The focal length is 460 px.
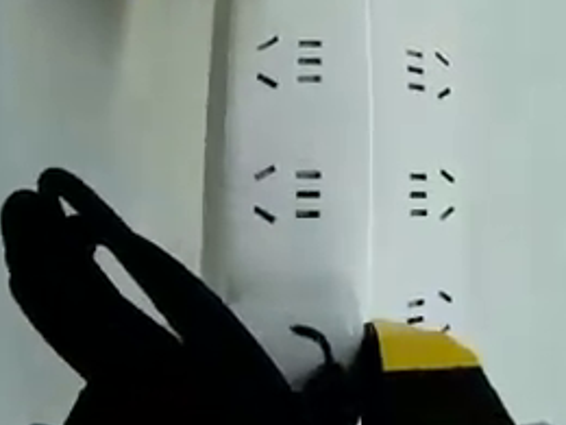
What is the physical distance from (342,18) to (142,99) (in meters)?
0.082

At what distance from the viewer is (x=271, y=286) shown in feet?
0.491

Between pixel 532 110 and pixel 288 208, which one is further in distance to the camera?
pixel 532 110

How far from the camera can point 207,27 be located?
17.2 cm

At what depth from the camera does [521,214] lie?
195mm

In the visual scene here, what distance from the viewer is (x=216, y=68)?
0.173 meters

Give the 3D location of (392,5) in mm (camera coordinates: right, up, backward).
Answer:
(42, 77, -157)

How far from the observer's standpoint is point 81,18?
164 mm

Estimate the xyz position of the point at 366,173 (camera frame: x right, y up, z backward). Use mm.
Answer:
(28, 13, -155)

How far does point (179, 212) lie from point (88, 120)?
51 mm

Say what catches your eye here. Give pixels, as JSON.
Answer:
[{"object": "coiled black cord", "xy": [140, 317]}]

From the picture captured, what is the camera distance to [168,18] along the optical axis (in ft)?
0.557

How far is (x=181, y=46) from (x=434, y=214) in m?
0.117

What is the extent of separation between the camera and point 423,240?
160 millimetres

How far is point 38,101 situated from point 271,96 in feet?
0.313

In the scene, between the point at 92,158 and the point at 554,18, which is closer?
the point at 92,158

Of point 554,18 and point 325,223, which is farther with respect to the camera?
point 554,18

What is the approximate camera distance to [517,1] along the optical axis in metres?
0.193
